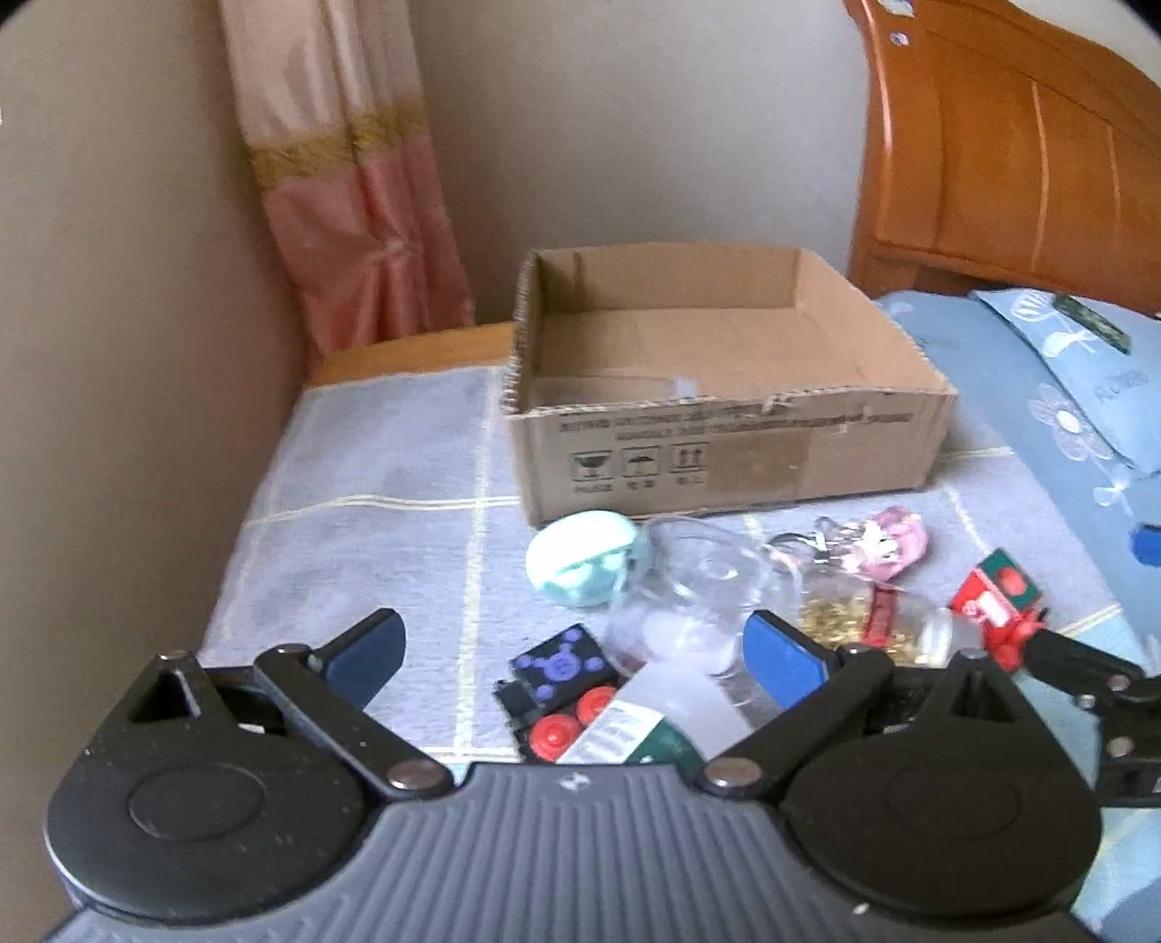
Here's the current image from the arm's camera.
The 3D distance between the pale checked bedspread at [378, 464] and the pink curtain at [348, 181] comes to 0.42 m.
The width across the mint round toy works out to 0.05 m.
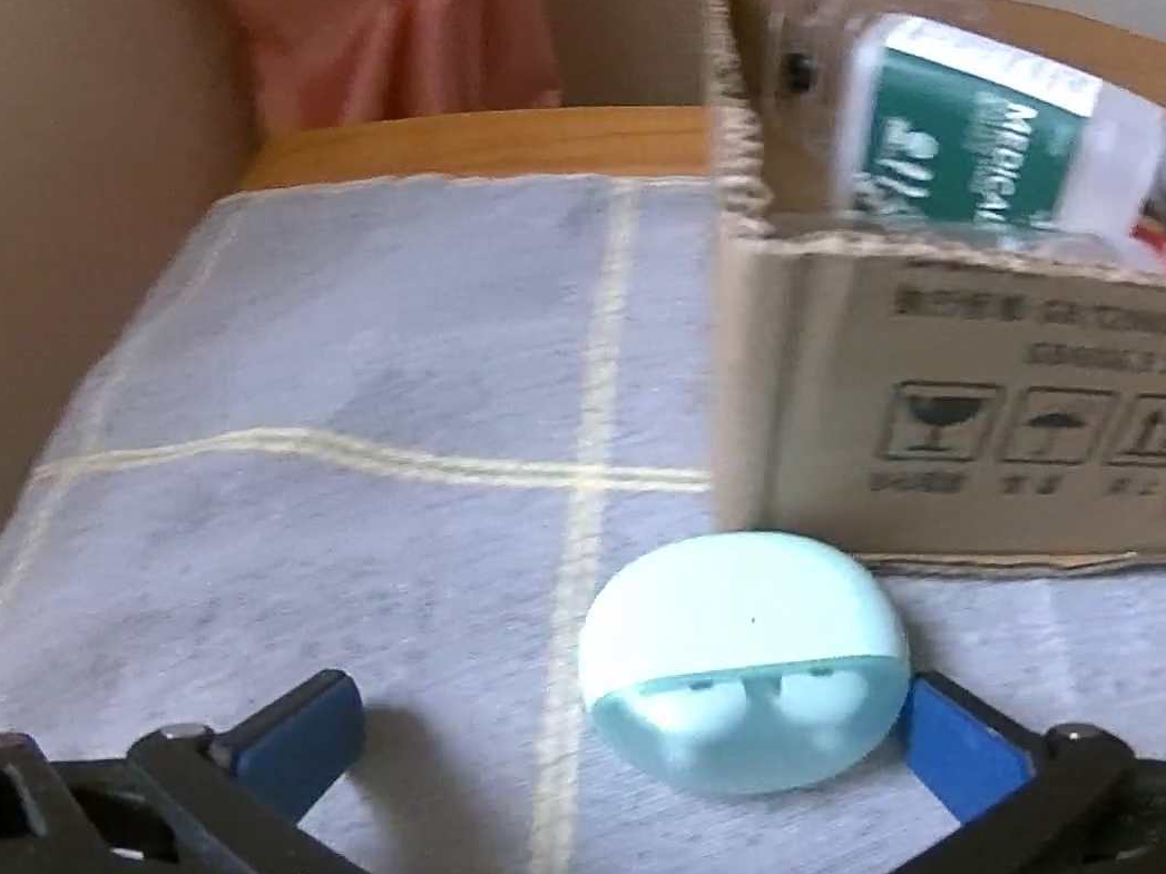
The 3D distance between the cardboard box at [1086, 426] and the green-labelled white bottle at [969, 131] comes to 0.09 m.
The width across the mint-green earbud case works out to 0.06 m.
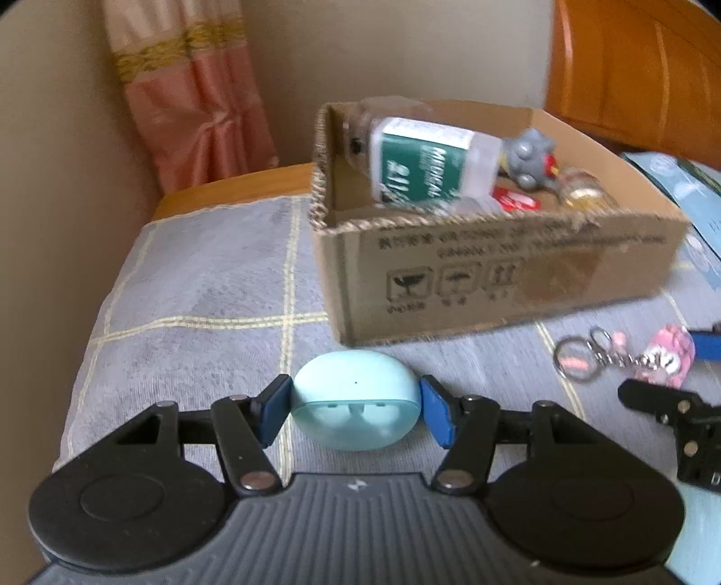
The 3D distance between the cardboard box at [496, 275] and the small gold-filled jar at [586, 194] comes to 0.11 m.
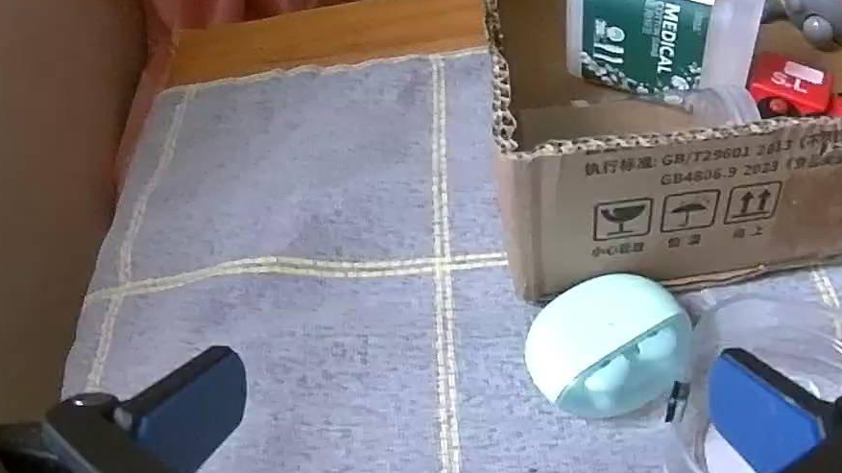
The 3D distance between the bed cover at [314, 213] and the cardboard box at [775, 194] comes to 0.19 m.
